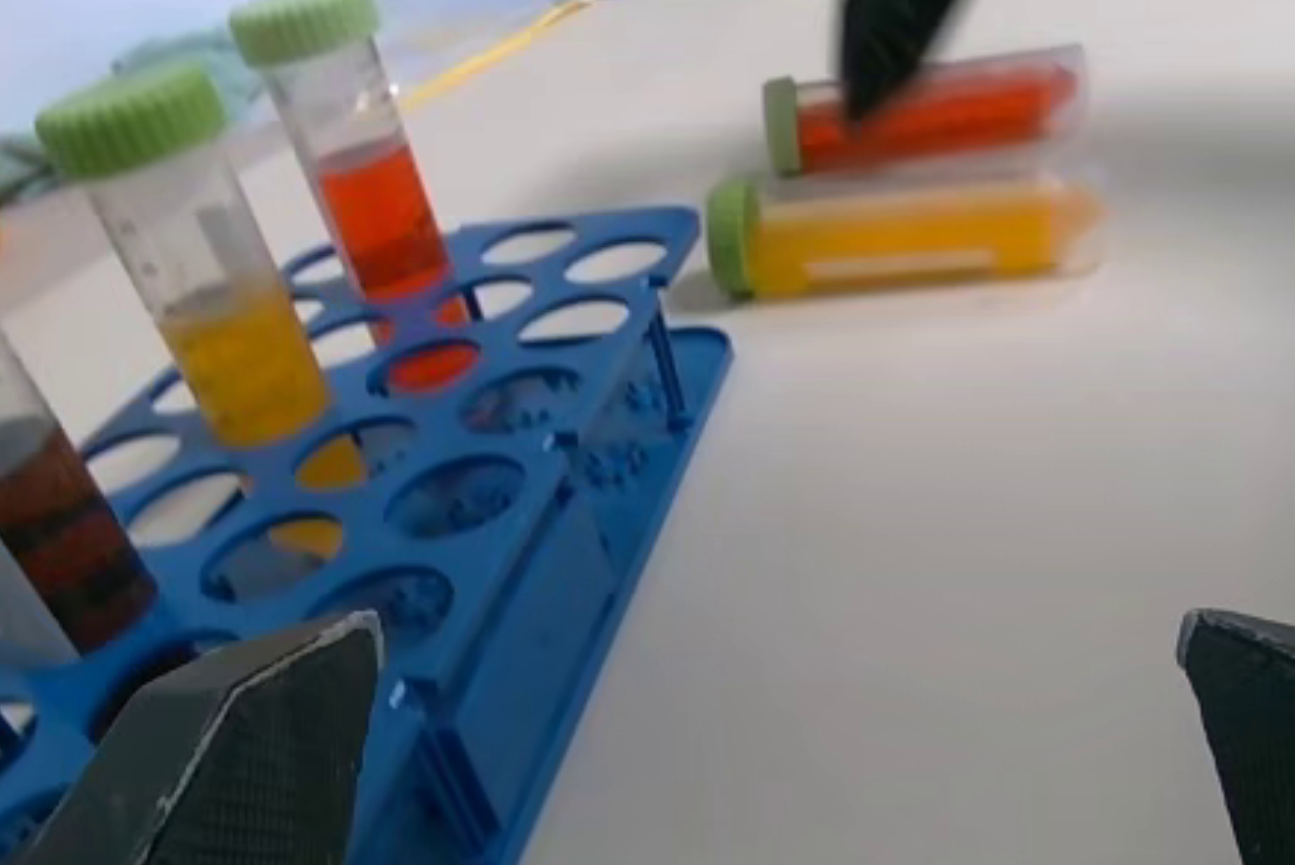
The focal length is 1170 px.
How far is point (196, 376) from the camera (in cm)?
24.9
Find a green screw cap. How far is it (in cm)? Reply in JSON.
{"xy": [146, 116], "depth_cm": 21.5}
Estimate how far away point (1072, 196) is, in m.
0.331
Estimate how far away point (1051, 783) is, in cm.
19.2
